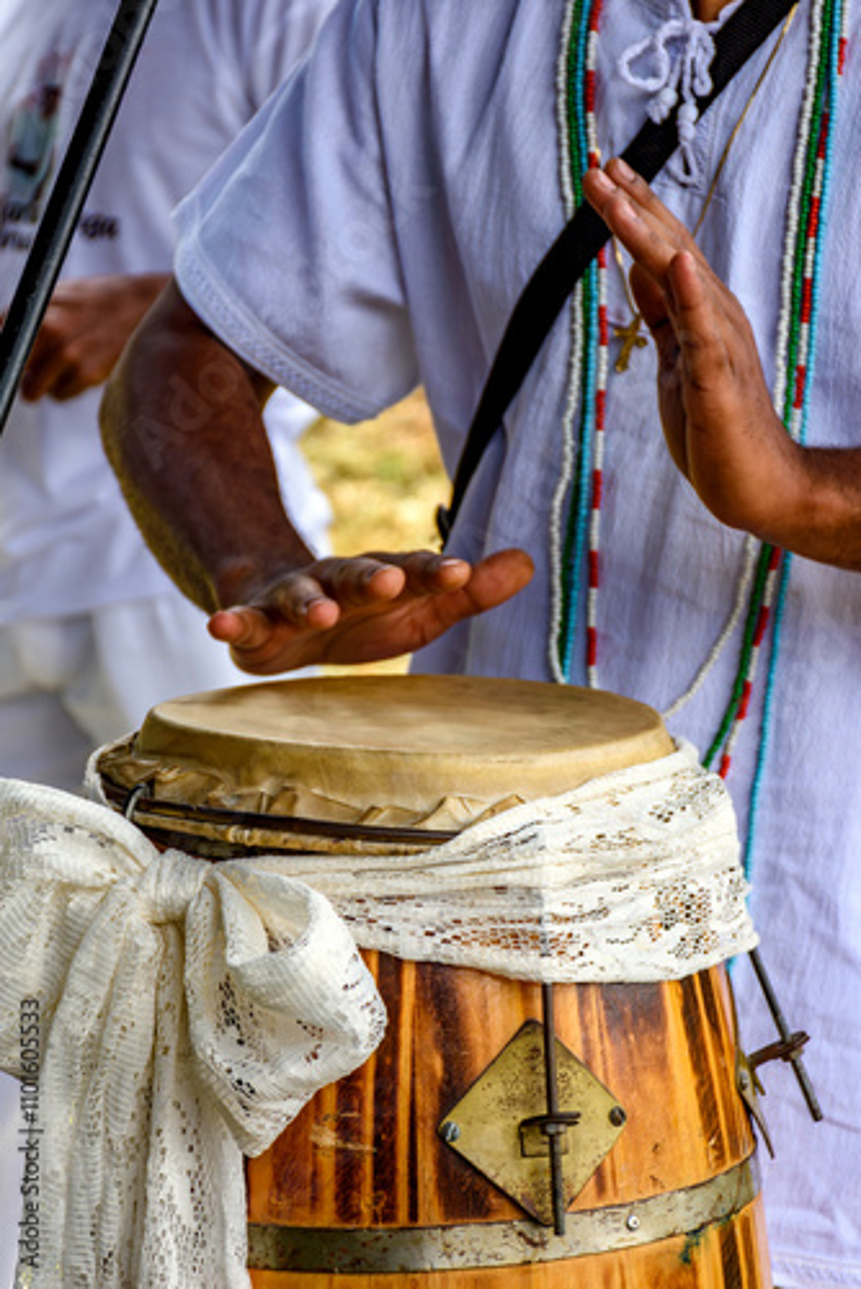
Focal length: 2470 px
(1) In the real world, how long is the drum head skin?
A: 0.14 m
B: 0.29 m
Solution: B
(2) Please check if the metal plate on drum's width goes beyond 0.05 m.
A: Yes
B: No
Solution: A
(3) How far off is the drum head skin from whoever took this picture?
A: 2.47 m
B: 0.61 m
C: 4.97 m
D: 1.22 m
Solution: D
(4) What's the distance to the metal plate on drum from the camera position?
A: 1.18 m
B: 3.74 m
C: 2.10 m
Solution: A
